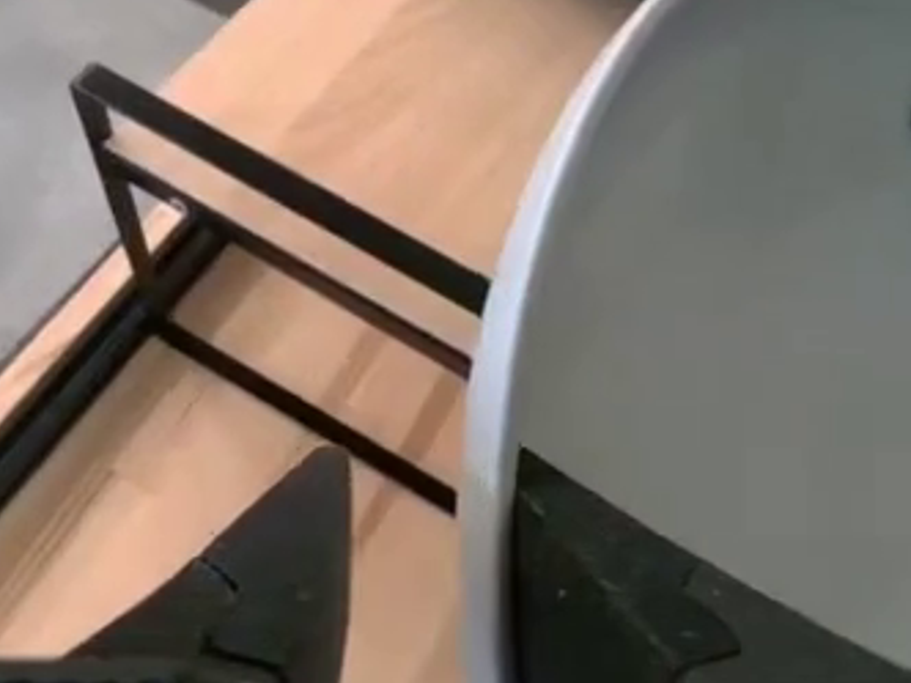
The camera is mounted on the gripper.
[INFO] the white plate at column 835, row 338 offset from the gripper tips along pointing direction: 6 cm
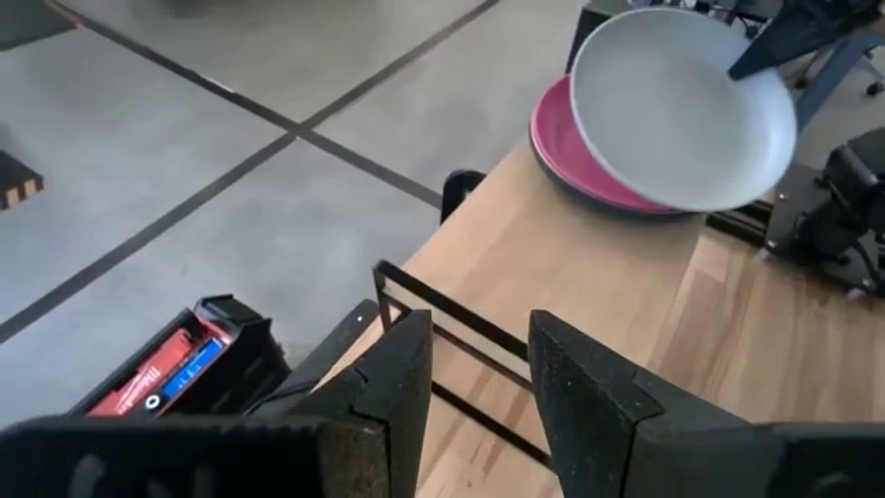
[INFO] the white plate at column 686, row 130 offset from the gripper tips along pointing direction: 31 cm
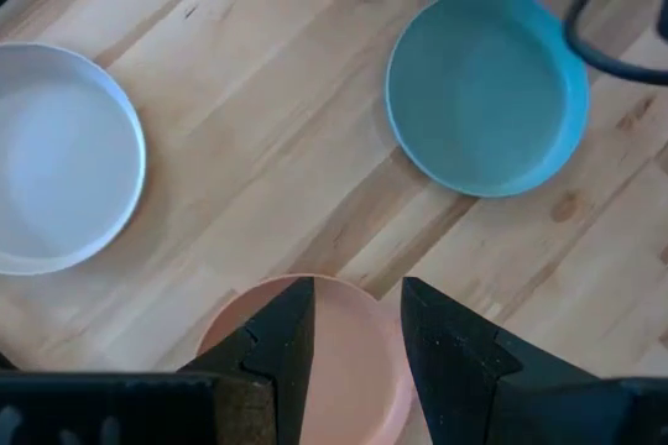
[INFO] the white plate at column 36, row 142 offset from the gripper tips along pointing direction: 24 cm
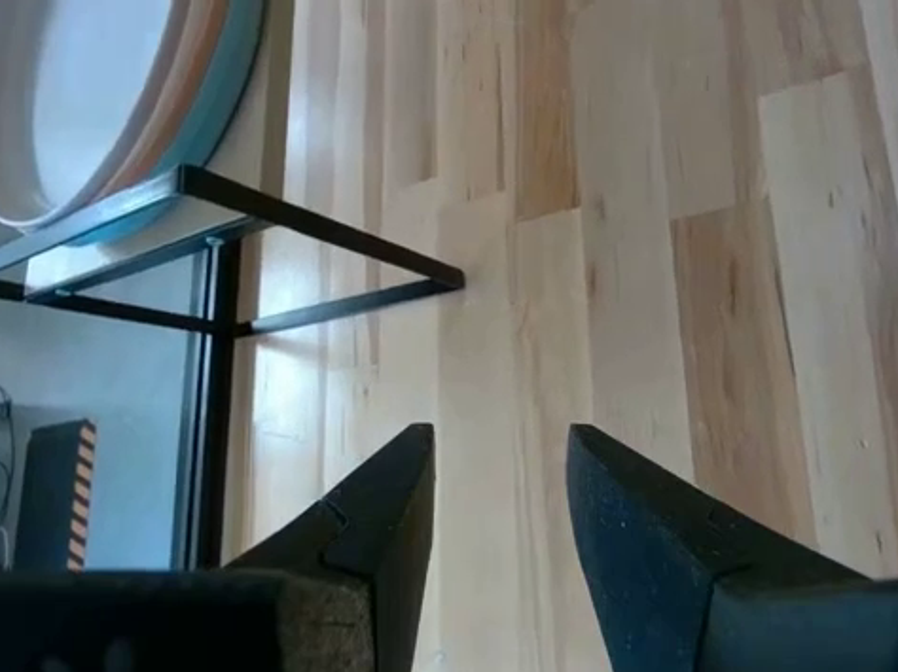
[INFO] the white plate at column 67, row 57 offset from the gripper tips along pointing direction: 23 cm
